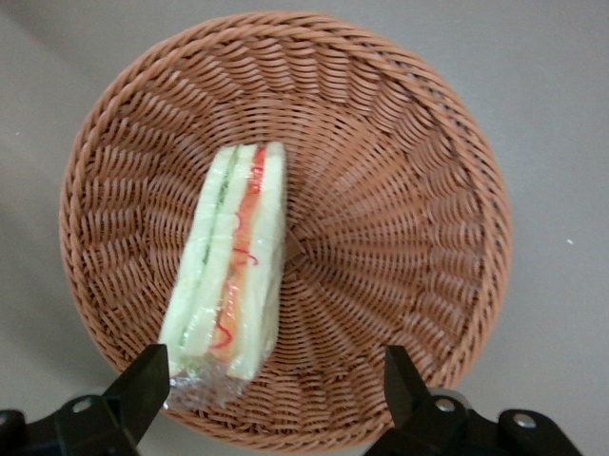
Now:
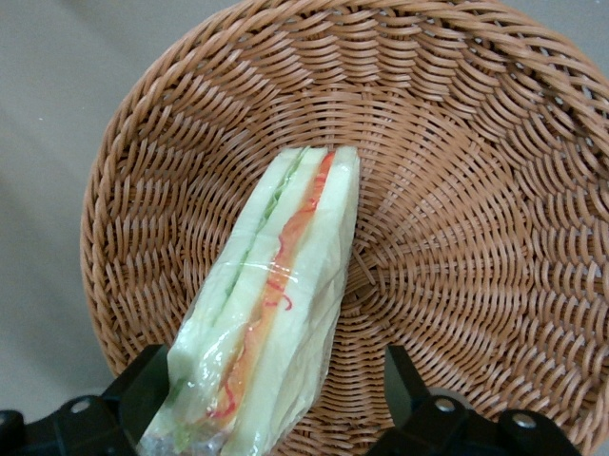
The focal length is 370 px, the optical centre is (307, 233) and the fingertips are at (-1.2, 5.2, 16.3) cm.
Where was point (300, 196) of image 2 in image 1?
[245, 182]
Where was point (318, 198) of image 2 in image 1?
[259, 182]
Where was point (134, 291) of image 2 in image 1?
[108, 273]
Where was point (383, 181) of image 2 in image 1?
[304, 169]
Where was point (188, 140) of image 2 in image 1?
[145, 144]
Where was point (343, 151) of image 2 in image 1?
[273, 145]
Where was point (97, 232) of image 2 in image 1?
[73, 224]
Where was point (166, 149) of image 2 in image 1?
[127, 153]
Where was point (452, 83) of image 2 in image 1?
[348, 88]
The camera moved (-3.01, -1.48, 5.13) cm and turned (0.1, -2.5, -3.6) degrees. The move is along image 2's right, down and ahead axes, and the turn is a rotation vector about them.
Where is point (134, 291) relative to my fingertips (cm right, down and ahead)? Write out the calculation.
In image 1: (108, 273)
Lens distortion: small
Corrected for the turn = (108, 273) rotated by (-0.1, 2.5, 3.6) degrees = (126, 261)
Disparity in y = 261 − 291 = -30 px
Pixels from centre = 261 − 233 = 28 px
Depth = (focal length × move down − pixels from centre × move ahead) / disparity = (370 × (-1.48) − 28 × 5.13) / (-30) = (-547.6 − 143.64) / (-30) = -691.24 / (-30) = 23.0 cm
Right of the camera = (x − centre x) × depth / focal length = (134 − 307) × 23.0 / 370 = -10.8 cm
Down from the camera = (y − centre y) × depth / focal length = (291 − 233) × 23.0 / 370 = 3.6 cm
From the fingertips = (right, down, depth) − fingertips = (-10.8, 3.6, 23.0) − (-1.2, 5.2, 16.3) = (-9.6, -1.6, 6.7) cm
Between the fingers? no
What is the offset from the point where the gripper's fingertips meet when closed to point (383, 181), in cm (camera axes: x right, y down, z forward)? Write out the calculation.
In image 1: (304, 169)
Lens distortion: small
Corrected for the turn = (304, 169) rotated by (-0.1, 2.5, 3.6) degrees = (324, 170)
Disparity in x = 324 − 383 = -59 px
Pixels from centre = 324 − 307 = 17 px
Depth = (focal length × move right − pixels from centre × move ahead) / disparity = (370 × (-3.01) − 17 × 5.13) / (-59) = (-1113.7 − 87.21) / (-59) = -1200.91 / (-59) = 20.4 cm
Right of the camera = (x − centre x) × depth / focal length = (383 − 307) × 20.4 / 370 = 4.2 cm
Down from the camera = (y − centre y) × depth / focal length = (181 − 233) × 20.4 / 370 = -2.9 cm
From the fingertips = (right, down, depth) − fingertips = (4.2, -2.9, 20.4) − (-1.2, 5.2, 16.3) = (5.4, -8.1, 4.1) cm
Between the fingers? no
